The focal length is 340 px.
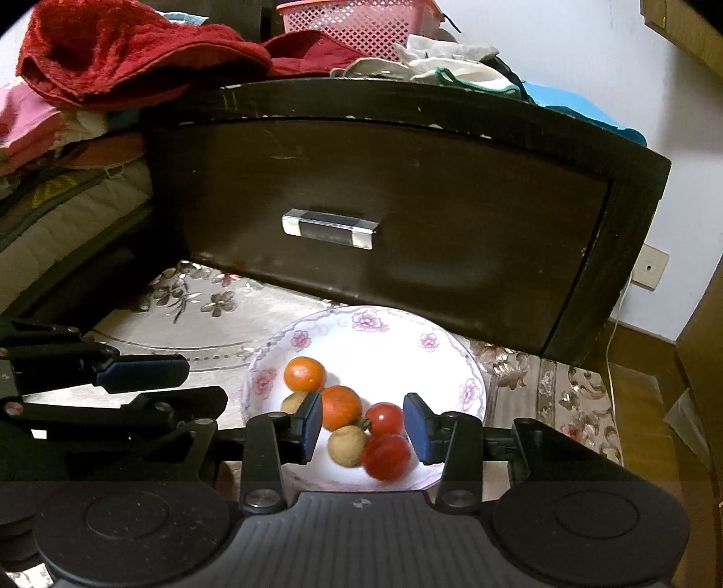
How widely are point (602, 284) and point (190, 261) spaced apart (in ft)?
1.57

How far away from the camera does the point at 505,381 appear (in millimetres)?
283

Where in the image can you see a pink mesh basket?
(361, 22)

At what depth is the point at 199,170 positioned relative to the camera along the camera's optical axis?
32.0 cm

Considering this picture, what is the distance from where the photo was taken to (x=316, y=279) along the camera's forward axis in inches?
14.00

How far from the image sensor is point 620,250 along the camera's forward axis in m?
0.21

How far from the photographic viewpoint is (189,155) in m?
0.31

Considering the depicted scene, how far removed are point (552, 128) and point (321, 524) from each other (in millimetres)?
257

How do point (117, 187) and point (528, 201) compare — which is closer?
point (528, 201)

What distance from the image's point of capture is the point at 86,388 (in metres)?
0.25

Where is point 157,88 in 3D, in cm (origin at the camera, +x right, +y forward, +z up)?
(-21.5, 23.5, 23.8)

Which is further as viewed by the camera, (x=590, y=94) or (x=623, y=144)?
(x=590, y=94)

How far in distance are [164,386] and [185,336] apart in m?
0.18

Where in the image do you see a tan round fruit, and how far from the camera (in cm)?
[346,445], 20.9 cm

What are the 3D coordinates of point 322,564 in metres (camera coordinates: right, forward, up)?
(-0.006, 0.040, -0.036)

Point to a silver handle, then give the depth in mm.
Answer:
[329,228], 288 mm

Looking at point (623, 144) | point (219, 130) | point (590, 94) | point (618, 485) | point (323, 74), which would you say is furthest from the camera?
point (590, 94)

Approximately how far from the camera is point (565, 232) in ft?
0.74

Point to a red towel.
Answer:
[126, 49]

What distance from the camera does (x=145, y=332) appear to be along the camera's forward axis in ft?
1.04

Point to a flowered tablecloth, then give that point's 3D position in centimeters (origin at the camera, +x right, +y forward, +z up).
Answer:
(198, 298), at (-19.8, 36.4, 2.5)

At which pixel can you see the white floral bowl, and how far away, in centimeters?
(470,362), 25.9 centimeters
